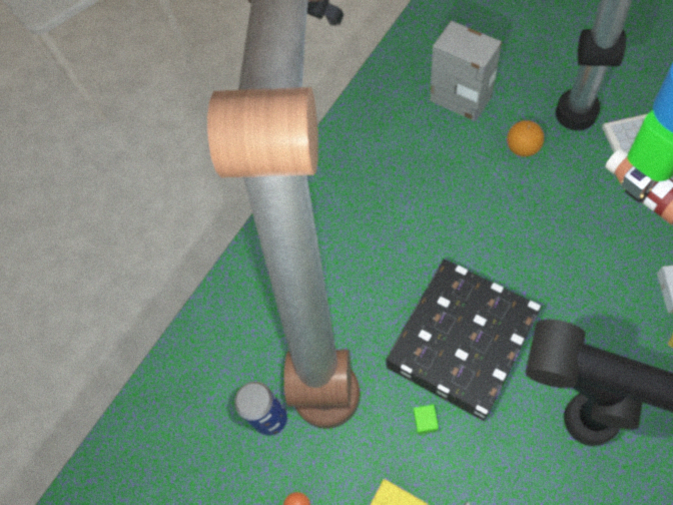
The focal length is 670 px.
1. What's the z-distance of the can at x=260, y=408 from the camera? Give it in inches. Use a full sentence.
From where the picture was taken, the can at x=260, y=408 is about 36.0in away.
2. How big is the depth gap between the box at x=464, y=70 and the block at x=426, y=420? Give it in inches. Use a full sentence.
From the viewpoint, the box at x=464, y=70 is farther than the block at x=426, y=420 by approximately 5.9in.
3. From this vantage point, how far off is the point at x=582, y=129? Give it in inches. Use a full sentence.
Measured from the camera, the point at x=582, y=129 is 47.1in away.
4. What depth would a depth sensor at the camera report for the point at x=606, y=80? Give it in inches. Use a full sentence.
The point at x=606, y=80 sits 49.0in from the camera.
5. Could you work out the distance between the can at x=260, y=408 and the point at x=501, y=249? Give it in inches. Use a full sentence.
The segment joining the can at x=260, y=408 and the point at x=501, y=249 has a length of 19.1in.
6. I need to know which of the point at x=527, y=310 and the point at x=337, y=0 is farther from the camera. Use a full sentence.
Comparing the point at x=527, y=310 with the point at x=337, y=0, the object at greater depth is the point at x=337, y=0.
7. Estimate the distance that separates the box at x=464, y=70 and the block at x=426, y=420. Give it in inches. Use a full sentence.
The 3D distance between the box at x=464, y=70 and the block at x=426, y=420 comes to 23.1in.
